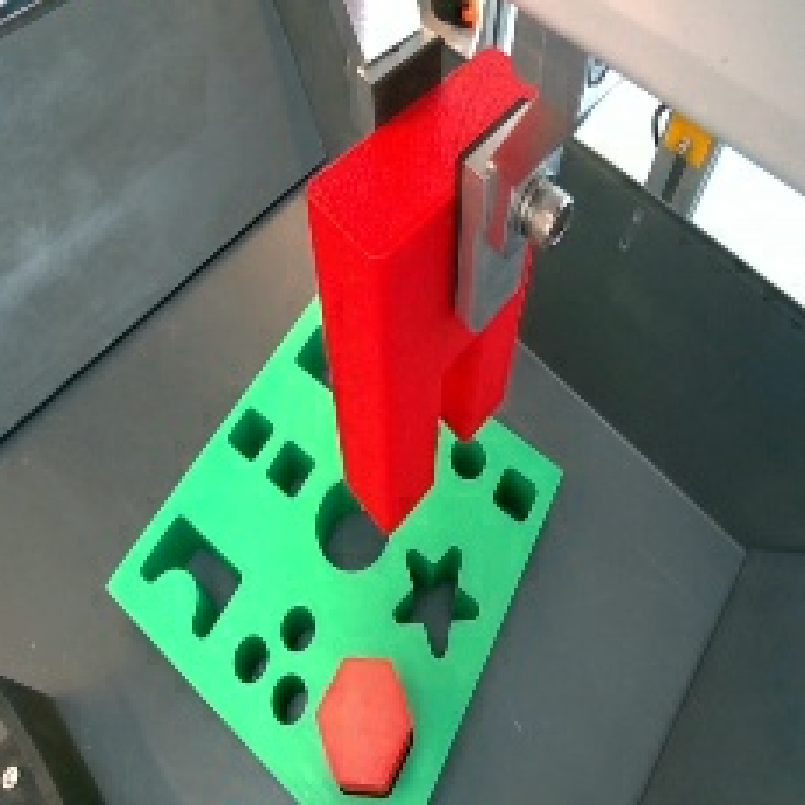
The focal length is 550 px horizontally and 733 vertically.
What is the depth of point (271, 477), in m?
0.405
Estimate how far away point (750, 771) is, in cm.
32.6
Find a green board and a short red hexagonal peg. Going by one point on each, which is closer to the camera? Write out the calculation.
Green board: pixel (260, 568), depth ≈ 36.8 cm
Short red hexagonal peg: pixel (362, 715), depth ≈ 28.6 cm
Comparison: 28.6 < 36.8
Closer to the camera: short red hexagonal peg
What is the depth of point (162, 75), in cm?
51.4
